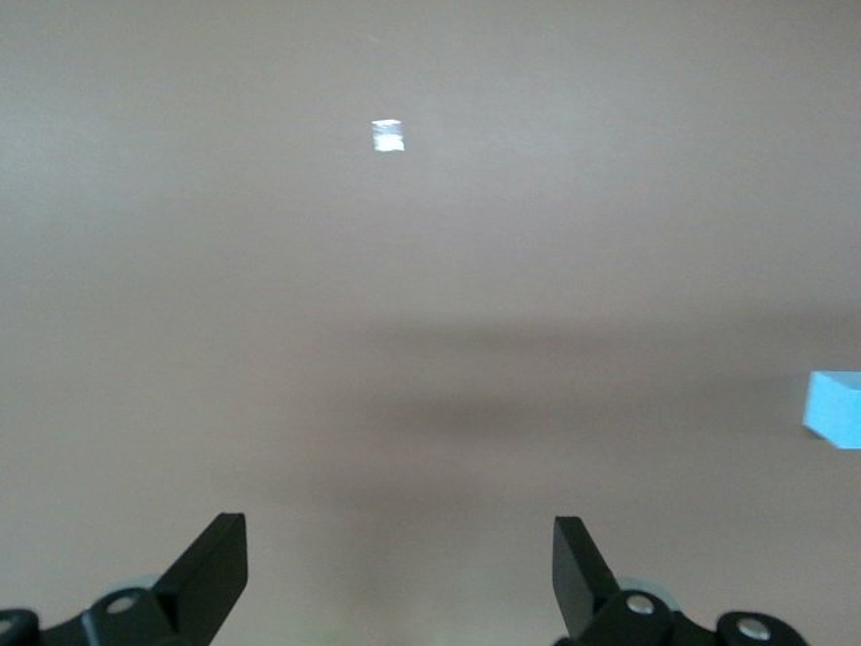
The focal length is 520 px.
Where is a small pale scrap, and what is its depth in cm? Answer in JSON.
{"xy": [386, 128], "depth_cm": 52.4}
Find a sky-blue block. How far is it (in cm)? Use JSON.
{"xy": [832, 413], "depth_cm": 51.0}
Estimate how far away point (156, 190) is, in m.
0.567
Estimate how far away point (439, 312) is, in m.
0.562
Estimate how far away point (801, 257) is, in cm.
50.7
